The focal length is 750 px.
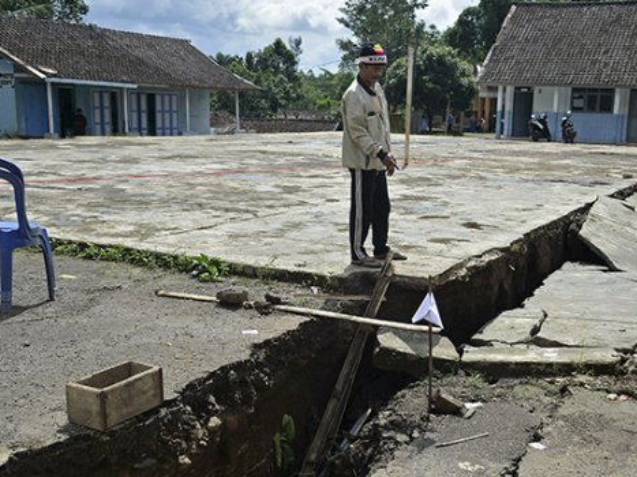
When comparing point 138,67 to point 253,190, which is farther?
point 138,67

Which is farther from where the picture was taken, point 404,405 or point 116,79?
point 116,79

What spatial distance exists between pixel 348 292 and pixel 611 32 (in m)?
29.6

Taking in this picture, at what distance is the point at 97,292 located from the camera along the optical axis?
15.9 ft

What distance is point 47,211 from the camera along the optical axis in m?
7.65

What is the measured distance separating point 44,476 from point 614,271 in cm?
519

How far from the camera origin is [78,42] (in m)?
30.2

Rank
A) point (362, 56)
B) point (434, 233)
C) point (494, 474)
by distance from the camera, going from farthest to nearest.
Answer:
1. point (434, 233)
2. point (362, 56)
3. point (494, 474)

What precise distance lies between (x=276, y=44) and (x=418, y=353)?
175 ft

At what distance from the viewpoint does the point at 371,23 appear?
51.4 metres

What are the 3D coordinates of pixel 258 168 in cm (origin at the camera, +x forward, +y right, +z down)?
(1351, -105, -124)

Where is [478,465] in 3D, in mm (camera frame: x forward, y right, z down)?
(3272, 711, 1014)

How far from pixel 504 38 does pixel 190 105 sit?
1416cm

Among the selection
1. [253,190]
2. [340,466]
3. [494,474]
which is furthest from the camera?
[253,190]

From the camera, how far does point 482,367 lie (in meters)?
4.22

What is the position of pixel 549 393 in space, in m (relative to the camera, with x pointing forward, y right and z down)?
(3.90, 1.23, 0.83)

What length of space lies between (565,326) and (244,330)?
83.4 inches

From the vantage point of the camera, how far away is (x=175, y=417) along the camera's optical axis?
3234mm

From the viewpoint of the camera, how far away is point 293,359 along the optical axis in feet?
13.5

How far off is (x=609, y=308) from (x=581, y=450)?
2084 millimetres

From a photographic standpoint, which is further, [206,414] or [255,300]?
[255,300]

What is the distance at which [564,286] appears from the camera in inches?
234

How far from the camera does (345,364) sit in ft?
14.5
